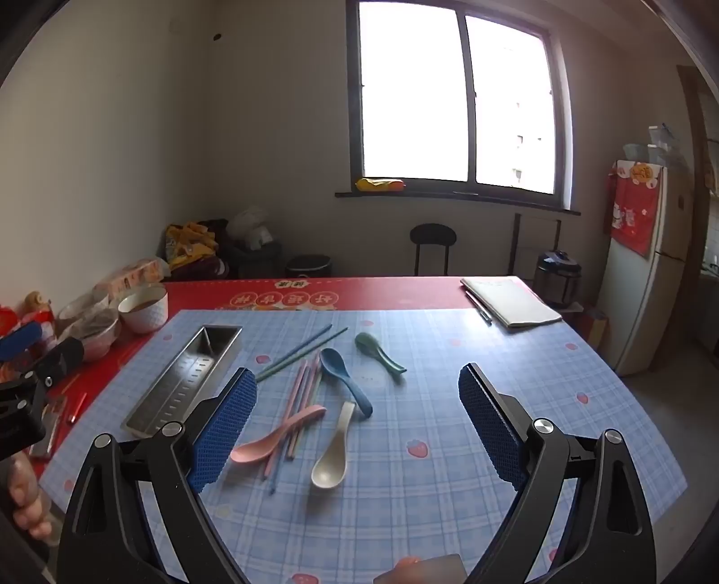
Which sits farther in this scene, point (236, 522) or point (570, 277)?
point (570, 277)

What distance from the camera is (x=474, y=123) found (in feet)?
4.240

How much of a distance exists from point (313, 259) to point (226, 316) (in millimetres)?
862

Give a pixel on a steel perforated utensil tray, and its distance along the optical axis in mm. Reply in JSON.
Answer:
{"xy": [182, 380], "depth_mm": 403}

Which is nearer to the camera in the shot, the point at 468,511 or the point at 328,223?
the point at 468,511

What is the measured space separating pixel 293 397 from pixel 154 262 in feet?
2.739

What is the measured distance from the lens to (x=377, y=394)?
1.280ft

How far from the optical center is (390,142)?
138.6cm

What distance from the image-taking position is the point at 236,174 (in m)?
1.337

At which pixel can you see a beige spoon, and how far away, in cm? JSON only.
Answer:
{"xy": [335, 449], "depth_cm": 28.8}

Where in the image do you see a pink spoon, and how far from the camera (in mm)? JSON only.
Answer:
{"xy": [274, 438], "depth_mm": 299}

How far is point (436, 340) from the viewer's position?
1.661 ft

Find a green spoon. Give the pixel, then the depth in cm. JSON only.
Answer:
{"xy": [378, 351], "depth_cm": 47.1}

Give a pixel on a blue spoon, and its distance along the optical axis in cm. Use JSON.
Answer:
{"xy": [344, 375], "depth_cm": 40.9}

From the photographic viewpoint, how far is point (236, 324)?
580 mm

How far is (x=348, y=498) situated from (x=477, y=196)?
151.7cm

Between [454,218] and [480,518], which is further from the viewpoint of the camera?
[454,218]

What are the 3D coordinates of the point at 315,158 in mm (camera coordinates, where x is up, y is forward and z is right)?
(731, 1316, -205)

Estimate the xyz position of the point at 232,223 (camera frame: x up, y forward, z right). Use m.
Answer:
(0.374, 1.256, -0.611)

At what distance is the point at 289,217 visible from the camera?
143.3 centimetres

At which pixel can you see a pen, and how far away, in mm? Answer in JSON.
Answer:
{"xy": [480, 308], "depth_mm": 600}

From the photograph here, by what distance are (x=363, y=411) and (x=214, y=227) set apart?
4.054 ft

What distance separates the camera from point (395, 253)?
1497mm
